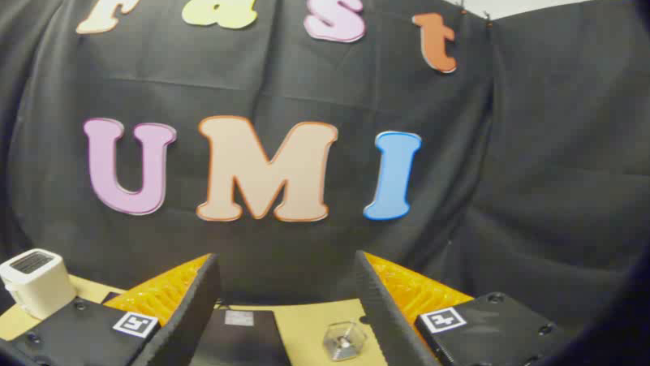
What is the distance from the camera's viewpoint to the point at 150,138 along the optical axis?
59.2cm

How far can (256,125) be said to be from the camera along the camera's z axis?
67.9 centimetres

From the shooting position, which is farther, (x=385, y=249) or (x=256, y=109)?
(x=385, y=249)

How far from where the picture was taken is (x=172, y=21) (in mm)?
558

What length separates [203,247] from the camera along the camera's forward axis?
68.1cm

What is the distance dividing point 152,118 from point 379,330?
74.1 cm

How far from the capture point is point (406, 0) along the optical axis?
80.6cm

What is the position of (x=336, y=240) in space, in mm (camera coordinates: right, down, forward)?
(38, 203, 801)

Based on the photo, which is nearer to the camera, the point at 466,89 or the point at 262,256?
the point at 262,256

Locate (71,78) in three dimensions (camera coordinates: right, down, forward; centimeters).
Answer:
(-78.7, -34.9, 47.5)

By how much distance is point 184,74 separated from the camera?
0.598 meters

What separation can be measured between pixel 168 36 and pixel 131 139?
0.370m

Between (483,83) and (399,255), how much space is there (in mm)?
890

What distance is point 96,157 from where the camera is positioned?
55.1cm

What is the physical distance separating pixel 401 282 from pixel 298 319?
751 mm

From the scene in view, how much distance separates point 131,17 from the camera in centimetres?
50.8
